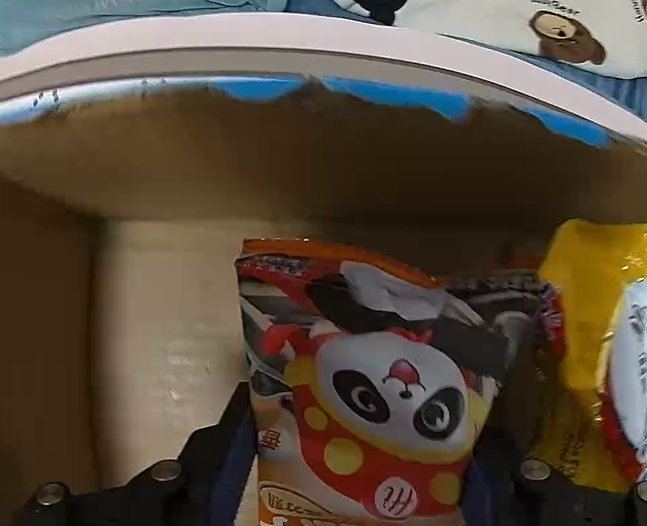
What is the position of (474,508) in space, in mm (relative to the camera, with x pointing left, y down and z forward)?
(-34, 57, 78)

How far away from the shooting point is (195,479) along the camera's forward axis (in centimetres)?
7.6

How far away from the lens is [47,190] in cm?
12.1

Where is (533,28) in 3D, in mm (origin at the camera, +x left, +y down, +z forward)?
(-396, -463, 626)

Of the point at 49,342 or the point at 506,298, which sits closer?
the point at 506,298

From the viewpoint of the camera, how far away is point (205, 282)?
0.168 m

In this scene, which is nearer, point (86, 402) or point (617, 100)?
point (86, 402)

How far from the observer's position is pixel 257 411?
9.5 cm

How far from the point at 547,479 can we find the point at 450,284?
5.0 cm

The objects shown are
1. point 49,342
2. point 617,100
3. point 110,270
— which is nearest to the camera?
point 49,342

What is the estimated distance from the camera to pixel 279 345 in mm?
93

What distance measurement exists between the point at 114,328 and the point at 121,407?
35 millimetres

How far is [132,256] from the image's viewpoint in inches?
6.65

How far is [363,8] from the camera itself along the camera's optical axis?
2.060 ft

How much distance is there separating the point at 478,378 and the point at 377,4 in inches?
28.63

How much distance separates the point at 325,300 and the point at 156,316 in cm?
10.7

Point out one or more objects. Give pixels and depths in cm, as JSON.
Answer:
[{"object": "open cardboard box", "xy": [10, 338], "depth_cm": 10.9}, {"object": "orange panda snack bag", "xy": [378, 398], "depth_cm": 8.8}]

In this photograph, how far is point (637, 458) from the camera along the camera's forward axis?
0.079 m
